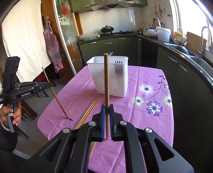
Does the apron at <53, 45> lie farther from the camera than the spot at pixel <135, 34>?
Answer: nope
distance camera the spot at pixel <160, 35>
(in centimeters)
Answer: 80.7
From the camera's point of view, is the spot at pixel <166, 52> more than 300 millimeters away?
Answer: yep
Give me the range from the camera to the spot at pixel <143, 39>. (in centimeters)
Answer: 112.1
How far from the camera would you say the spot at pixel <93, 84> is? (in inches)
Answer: 17.6
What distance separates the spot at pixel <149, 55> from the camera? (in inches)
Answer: 42.9
